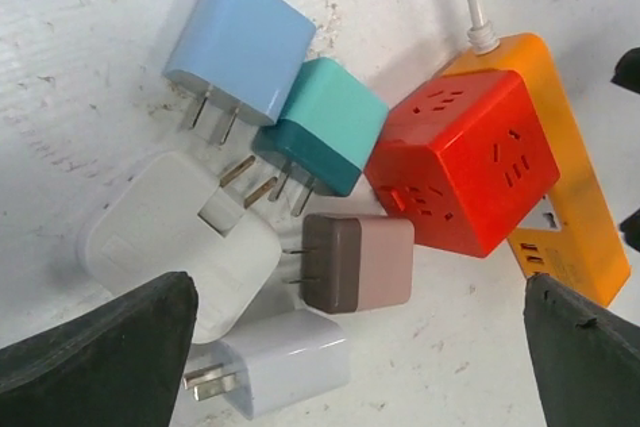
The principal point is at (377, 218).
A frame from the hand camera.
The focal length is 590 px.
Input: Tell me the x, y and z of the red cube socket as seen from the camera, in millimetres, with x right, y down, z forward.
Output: (34, -19, 236)
